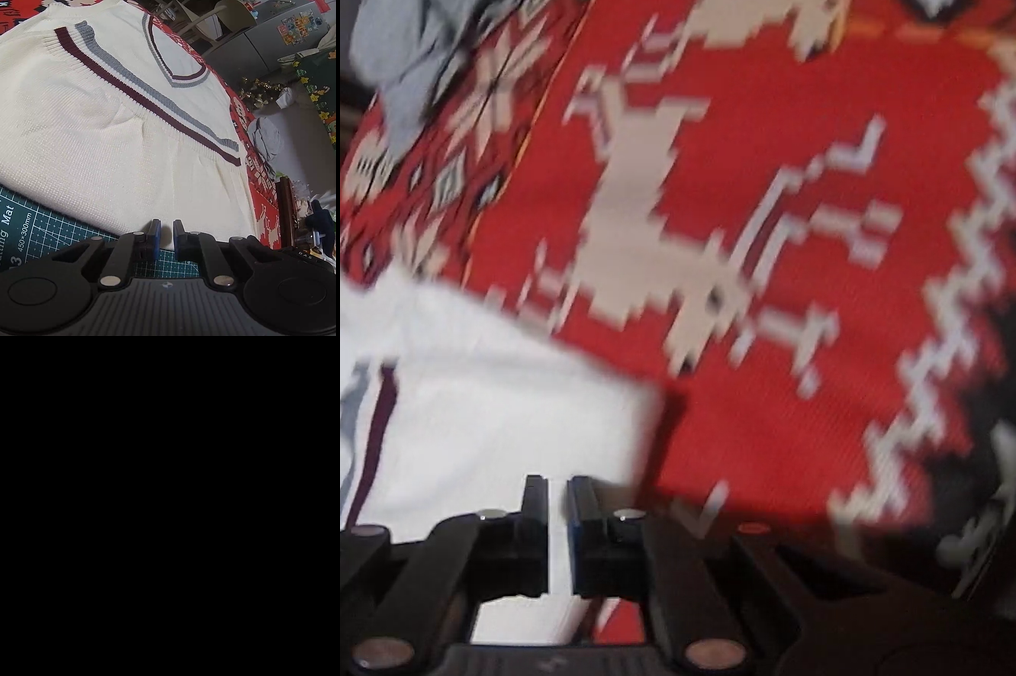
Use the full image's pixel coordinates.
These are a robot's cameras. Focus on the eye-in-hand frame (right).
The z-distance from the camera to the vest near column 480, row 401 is 0.213 m.
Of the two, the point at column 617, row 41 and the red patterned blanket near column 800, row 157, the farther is the point at column 617, row 41.
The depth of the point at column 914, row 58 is 0.145 m.
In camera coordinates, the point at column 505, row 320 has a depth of 0.222 m.
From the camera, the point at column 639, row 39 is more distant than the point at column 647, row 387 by 0.053 m.
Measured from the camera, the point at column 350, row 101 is 1.440 m away.
